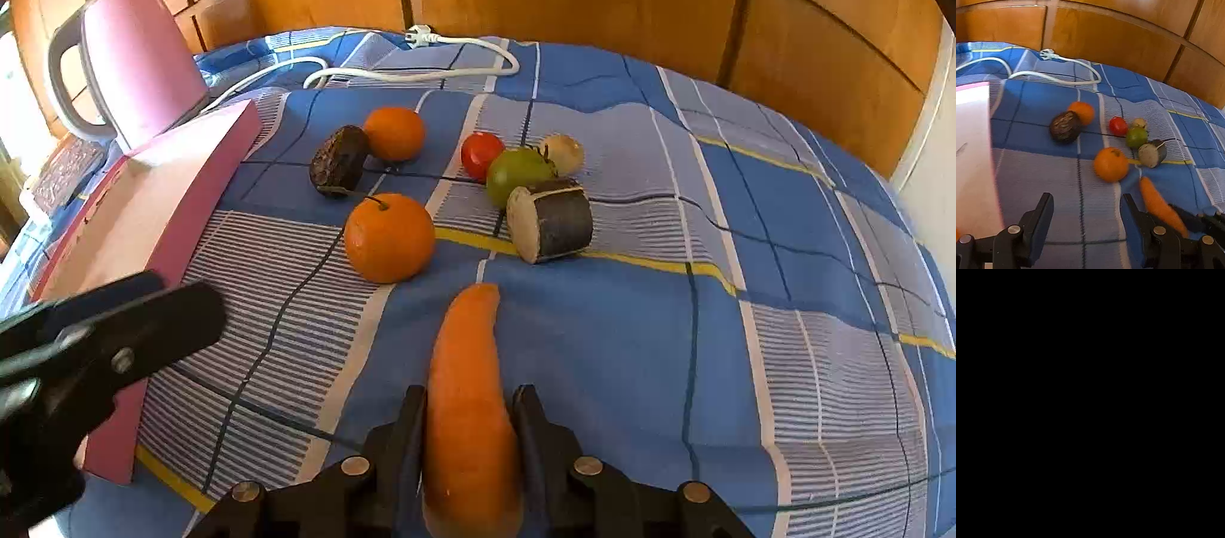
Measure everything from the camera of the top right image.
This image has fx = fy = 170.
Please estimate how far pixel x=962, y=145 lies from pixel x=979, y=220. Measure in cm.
10.0 centimeters
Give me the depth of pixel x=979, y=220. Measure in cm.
11.5 centimeters
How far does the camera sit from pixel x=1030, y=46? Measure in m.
0.385 meters
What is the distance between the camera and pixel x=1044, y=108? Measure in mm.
249 millimeters
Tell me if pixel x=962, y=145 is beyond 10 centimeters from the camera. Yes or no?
Yes
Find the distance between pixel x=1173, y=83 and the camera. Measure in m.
0.508 meters
